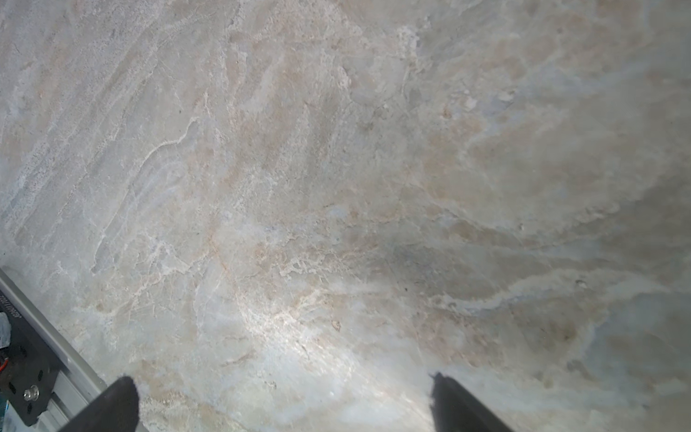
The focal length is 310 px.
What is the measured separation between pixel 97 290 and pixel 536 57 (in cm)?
35.4

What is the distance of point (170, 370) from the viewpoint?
0.22 m

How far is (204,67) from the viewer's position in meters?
0.23

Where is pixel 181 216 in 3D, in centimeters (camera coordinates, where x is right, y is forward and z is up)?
(-13.1, 22.8, 0.0)

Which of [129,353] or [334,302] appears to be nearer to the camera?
[334,302]

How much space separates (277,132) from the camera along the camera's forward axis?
212 millimetres

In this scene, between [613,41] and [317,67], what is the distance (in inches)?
5.79

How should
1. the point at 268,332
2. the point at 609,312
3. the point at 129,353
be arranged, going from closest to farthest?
the point at 609,312
the point at 268,332
the point at 129,353

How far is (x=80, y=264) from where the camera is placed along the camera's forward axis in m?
0.26

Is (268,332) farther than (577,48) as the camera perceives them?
Yes

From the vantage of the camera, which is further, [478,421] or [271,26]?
[271,26]

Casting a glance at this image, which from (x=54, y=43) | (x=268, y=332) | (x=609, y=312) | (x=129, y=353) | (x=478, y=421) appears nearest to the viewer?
(x=478, y=421)

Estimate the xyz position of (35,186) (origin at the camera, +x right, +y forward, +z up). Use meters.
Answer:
(-0.332, 0.280, 0.030)

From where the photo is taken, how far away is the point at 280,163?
0.21m

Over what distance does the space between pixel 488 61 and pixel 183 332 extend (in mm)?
259

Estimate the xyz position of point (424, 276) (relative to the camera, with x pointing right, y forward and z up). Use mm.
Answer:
(41, 185, -31)

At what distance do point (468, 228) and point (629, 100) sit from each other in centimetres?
8.5

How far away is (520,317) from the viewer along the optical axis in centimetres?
17.4

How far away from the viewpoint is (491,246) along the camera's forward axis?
7.03 inches

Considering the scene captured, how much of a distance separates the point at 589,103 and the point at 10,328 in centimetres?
49.1

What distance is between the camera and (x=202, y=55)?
0.23 m

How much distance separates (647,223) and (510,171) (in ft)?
0.18

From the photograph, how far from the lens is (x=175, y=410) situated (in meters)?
0.22
